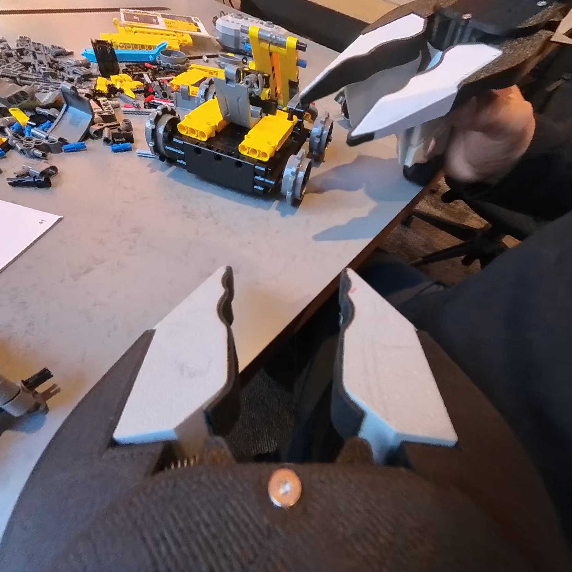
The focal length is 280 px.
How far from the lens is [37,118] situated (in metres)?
0.240

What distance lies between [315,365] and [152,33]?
48.1cm

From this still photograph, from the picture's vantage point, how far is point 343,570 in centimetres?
3.9

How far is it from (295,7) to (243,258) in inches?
25.54

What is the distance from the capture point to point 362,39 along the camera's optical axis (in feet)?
0.638

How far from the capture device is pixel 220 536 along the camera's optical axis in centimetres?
4.3

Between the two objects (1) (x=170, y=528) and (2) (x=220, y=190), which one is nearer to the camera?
(1) (x=170, y=528)

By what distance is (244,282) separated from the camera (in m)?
0.175

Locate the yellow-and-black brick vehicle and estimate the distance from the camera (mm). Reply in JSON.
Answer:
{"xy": [240, 144], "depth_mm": 202}

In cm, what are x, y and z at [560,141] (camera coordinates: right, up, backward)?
(23.4, 12.1, -23.7)

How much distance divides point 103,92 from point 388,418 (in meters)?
0.379

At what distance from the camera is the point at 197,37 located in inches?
18.01

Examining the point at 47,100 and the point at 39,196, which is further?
the point at 47,100

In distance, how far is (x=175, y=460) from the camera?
63mm

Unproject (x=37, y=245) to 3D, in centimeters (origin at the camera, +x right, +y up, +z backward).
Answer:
(-15.0, 2.3, -16.8)

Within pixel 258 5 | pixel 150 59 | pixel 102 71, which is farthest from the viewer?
pixel 258 5

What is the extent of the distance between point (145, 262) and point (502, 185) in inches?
12.27

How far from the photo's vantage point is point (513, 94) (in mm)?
209
